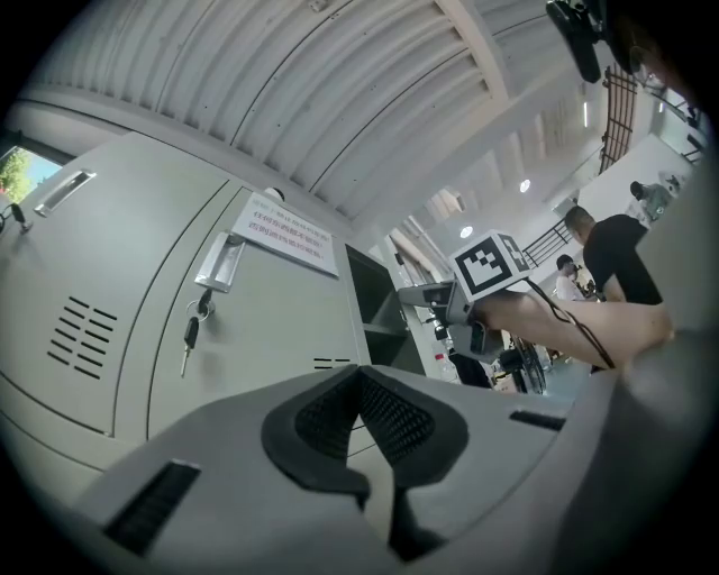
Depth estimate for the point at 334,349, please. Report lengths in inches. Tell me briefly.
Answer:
Looking through the camera, the point at 334,349 is about 9.8 inches away.
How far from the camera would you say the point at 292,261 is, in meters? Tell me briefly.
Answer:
The camera sees the point at 292,261 at a depth of 0.291 meters.
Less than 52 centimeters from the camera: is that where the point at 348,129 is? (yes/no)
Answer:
No.
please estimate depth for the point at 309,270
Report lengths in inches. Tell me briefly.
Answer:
Measured from the camera, the point at 309,270 is 12.2 inches away.
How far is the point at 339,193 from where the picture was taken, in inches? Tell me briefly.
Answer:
The point at 339,193 lies at roughly 55.3 inches from the camera.
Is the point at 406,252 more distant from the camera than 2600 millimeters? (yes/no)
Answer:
Yes.
